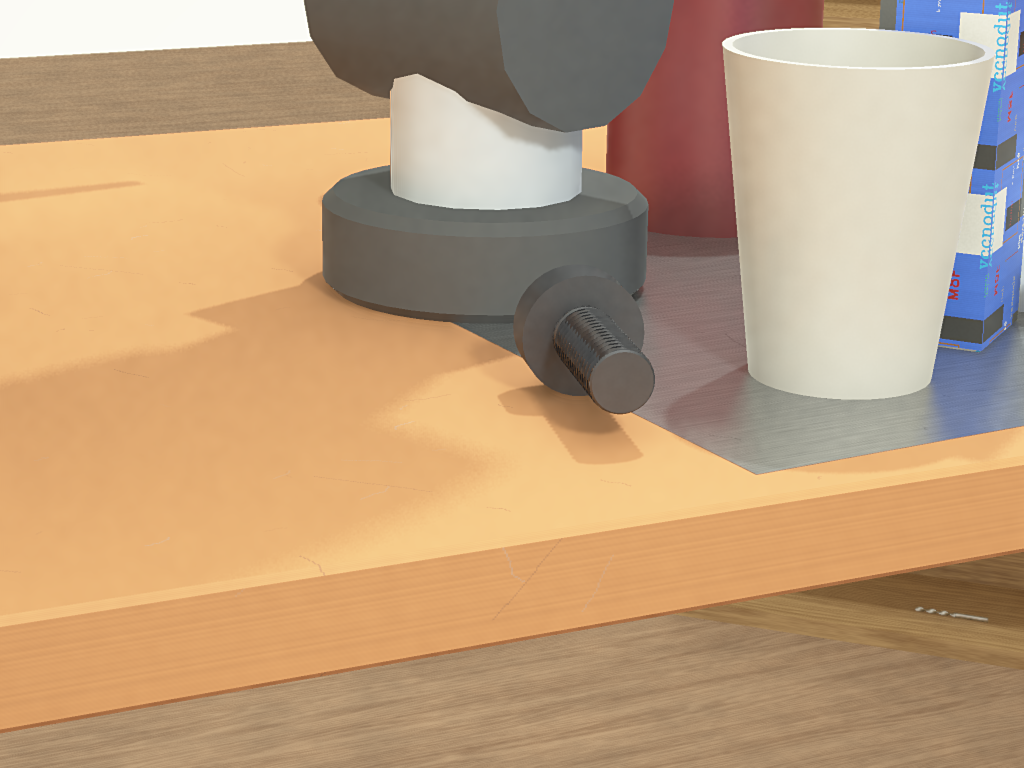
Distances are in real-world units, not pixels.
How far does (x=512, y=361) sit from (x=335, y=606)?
0.618 ft

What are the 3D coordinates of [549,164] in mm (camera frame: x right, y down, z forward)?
(13, -76, 812)

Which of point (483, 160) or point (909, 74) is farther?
point (483, 160)

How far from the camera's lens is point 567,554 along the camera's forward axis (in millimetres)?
610

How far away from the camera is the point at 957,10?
2.449 ft

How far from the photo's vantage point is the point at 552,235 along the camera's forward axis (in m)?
0.790

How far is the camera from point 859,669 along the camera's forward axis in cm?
207.3

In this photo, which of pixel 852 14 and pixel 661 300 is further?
pixel 852 14

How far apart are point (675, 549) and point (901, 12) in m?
0.224

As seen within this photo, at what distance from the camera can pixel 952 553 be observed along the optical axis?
2.188 ft

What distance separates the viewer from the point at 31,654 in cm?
55.1

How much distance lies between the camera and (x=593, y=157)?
107.7cm

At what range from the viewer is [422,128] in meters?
0.807

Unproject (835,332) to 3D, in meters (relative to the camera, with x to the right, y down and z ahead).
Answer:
(0.098, -0.016, 0.712)

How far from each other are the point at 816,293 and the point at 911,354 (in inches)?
1.48

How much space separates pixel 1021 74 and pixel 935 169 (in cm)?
9.0

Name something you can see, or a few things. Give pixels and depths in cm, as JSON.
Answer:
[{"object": "bolt", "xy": [585, 338], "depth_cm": 68.6}]

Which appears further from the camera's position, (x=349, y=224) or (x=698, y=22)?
(x=698, y=22)
